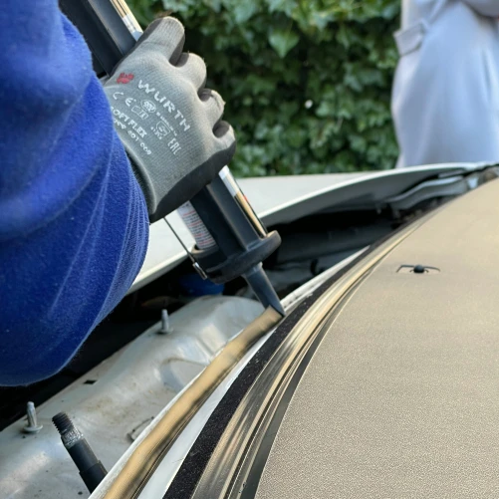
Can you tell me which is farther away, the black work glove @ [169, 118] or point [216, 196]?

point [216, 196]

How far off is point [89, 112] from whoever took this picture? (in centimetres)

58.8

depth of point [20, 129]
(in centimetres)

54.6

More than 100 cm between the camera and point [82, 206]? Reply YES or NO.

NO

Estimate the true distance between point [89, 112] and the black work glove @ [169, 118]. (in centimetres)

16.1

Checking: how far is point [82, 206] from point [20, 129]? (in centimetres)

6.0

